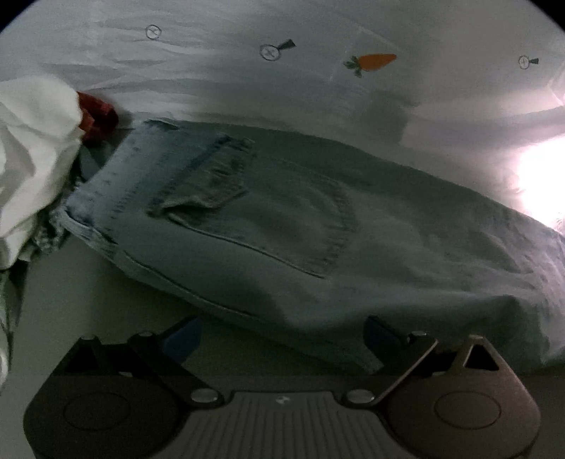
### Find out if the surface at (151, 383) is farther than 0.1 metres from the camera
nope

